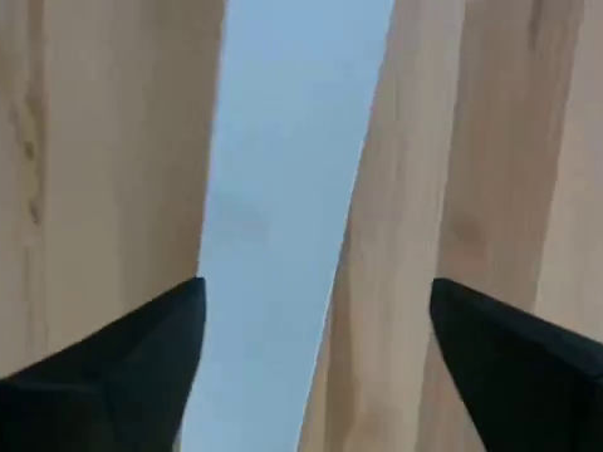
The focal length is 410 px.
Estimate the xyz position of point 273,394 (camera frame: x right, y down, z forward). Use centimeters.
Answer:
(-1.3, 7.9, 19.0)

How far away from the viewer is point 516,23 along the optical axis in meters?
0.16

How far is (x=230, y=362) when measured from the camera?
18.6cm

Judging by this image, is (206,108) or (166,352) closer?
(166,352)

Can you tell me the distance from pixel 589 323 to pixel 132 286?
8.05 inches

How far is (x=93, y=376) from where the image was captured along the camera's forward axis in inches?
2.17

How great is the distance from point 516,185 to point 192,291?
5.61 inches

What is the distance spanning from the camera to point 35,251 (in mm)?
180

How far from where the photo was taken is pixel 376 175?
0.17 meters

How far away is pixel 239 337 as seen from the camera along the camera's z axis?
18.4cm

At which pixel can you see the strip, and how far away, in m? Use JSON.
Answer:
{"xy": [283, 188], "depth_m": 0.171}

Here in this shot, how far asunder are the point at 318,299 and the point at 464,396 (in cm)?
9.5

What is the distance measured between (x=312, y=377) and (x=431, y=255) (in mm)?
78

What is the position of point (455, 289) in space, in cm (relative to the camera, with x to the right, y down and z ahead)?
(3.7, 1.5, 9.8)

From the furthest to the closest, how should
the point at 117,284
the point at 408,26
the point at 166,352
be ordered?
the point at 117,284, the point at 408,26, the point at 166,352

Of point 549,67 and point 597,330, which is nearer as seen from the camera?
point 549,67

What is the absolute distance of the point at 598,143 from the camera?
0.17 m

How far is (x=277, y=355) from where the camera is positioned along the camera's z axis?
0.19 metres
